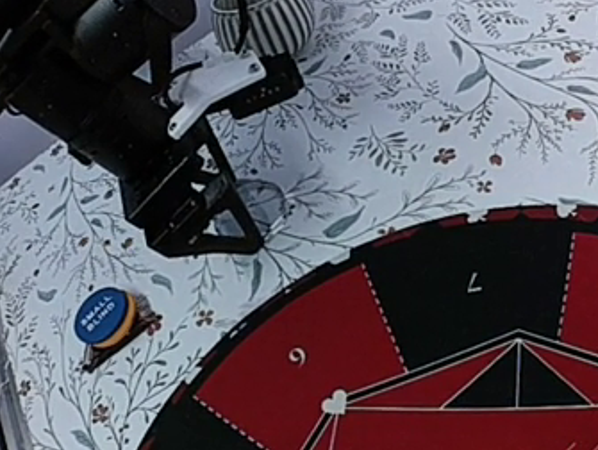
For point 309,161 and point 157,436, whose distance to the camera is larger? point 309,161
is point 338,122 further away than 80cm from cam
Write 1 for yes and 0 for no. 0
How far is it from point 29,209 over to point 75,56? 34.7cm
